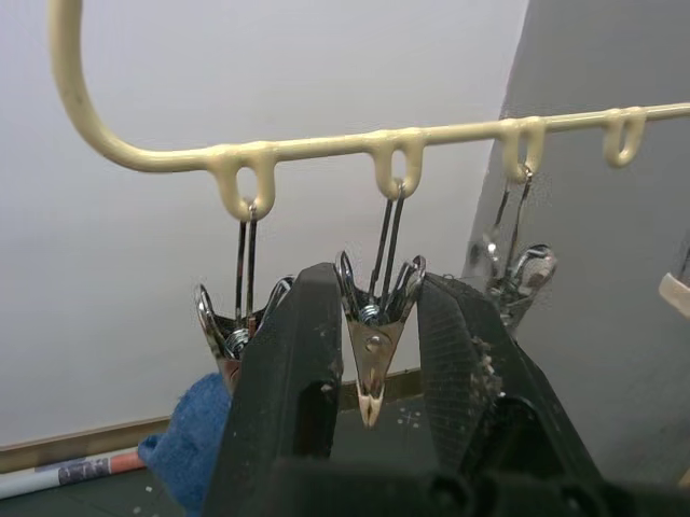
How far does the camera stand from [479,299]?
83 mm

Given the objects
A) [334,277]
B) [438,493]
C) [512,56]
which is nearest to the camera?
[438,493]

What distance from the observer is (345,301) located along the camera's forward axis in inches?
4.10

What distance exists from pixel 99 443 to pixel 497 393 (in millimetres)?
1079

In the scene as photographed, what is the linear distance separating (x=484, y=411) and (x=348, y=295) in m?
0.05

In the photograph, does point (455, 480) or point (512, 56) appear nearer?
point (455, 480)

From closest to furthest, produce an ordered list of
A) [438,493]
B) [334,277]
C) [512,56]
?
[438,493]
[334,277]
[512,56]

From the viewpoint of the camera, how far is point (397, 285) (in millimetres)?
104

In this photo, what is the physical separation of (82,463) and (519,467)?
43.38 inches

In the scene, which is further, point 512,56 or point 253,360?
point 512,56

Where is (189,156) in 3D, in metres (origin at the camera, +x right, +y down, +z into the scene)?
(-0.037, -0.025, 0.100)

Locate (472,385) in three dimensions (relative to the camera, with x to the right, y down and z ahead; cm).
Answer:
(2.0, 1.9, 6.7)

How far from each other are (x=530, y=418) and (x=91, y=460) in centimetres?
110.3

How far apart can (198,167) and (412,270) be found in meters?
0.06

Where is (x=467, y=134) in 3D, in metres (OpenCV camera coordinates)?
(0.043, -0.045, 0.147)

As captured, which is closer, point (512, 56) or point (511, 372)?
point (511, 372)

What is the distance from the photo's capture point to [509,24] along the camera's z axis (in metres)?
0.85

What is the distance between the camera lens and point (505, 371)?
0.07m

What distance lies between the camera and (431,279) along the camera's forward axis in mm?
94

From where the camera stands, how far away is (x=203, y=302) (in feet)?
0.41

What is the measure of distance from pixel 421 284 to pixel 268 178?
45mm

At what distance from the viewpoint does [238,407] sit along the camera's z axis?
0.06 m

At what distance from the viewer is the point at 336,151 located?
0.369 ft
